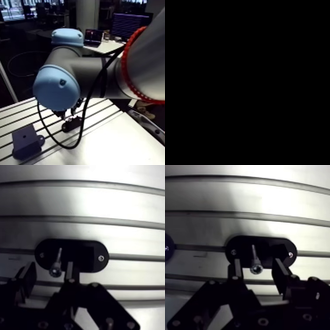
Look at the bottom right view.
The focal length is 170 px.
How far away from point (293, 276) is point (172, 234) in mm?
178

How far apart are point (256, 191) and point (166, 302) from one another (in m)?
0.226

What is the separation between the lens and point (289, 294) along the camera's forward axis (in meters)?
0.116

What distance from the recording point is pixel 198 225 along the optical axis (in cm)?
22.7

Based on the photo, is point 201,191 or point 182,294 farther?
point 182,294

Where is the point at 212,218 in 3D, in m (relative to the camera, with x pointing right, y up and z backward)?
(-0.048, 0.040, -0.226)

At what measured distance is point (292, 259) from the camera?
0.788ft

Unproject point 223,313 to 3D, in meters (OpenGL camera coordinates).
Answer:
(-0.037, -0.108, -0.260)

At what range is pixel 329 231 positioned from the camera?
0.246 metres

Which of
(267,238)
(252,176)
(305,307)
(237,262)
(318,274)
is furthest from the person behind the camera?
(318,274)

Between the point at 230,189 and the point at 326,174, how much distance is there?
149 millimetres

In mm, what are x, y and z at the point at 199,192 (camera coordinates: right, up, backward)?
(-65, 75, -214)

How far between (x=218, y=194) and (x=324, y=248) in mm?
183

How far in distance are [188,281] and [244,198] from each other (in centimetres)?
15.3

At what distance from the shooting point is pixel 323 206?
23.4 cm

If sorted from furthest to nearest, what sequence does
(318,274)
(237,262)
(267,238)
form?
(318,274)
(267,238)
(237,262)

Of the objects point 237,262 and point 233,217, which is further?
point 233,217

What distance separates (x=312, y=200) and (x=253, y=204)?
89 mm

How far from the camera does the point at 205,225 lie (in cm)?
22.8

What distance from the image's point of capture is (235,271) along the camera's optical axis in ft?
0.497

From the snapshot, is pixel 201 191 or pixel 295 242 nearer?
pixel 201 191

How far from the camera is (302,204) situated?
23.1cm

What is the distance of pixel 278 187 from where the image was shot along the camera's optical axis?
221mm
